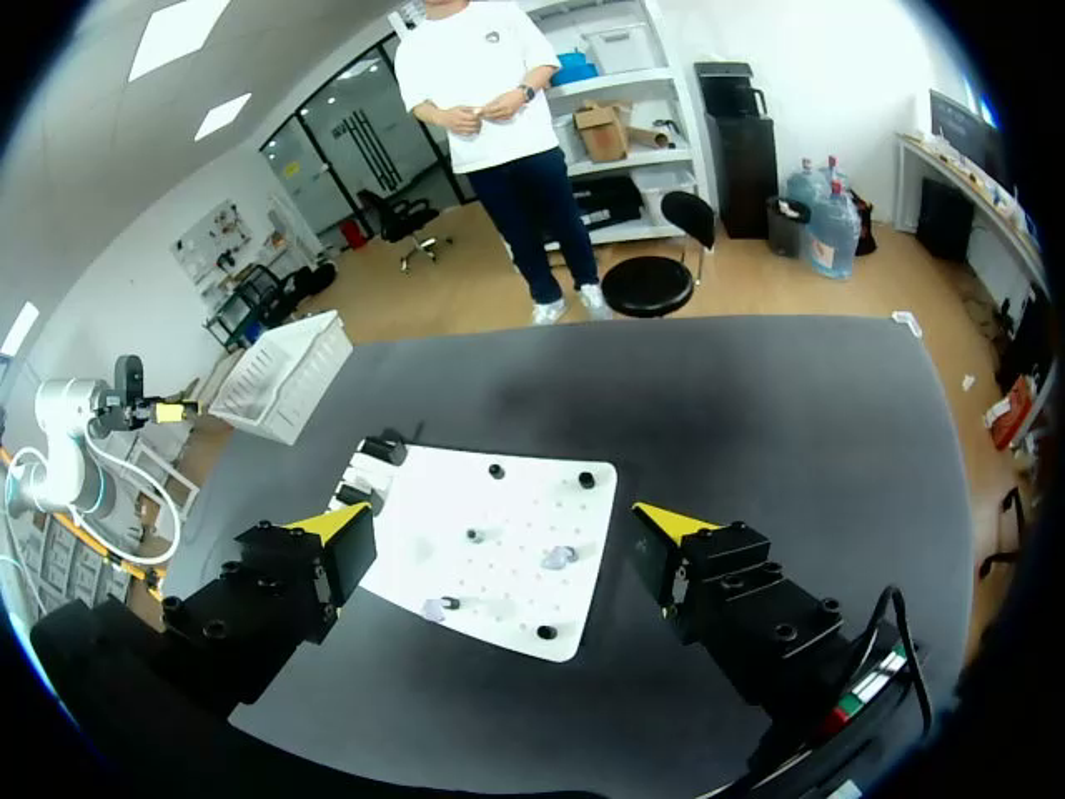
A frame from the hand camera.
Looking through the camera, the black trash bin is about one hundred twenty-six centimetres away.
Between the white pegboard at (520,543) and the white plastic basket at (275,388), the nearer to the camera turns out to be the white pegboard.
